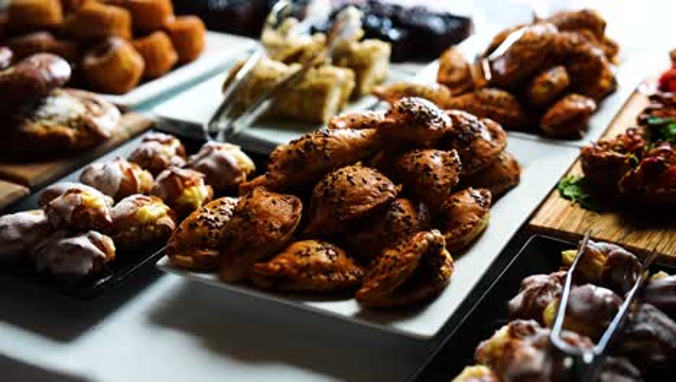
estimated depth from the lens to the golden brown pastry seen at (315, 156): 1.028m.
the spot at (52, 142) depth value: 1.204m.
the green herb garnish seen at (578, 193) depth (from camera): 1.127m.
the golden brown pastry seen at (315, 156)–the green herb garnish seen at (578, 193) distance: 0.242m.
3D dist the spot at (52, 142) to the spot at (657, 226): 0.532m.
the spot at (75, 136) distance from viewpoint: 1.215m.
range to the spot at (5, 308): 1.023m.
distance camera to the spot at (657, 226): 1.073m.
